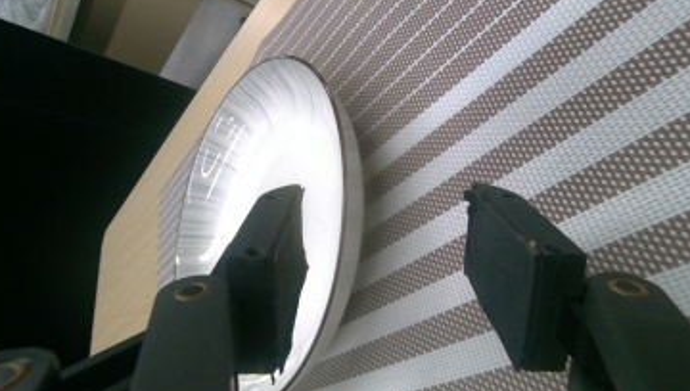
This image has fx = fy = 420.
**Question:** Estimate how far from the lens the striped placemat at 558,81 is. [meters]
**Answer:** 0.138

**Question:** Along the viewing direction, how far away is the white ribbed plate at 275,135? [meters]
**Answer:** 0.257

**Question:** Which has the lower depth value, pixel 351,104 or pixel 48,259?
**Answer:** pixel 351,104

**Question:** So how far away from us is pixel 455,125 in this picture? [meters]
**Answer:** 0.168

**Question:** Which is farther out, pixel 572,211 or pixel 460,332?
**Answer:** pixel 460,332

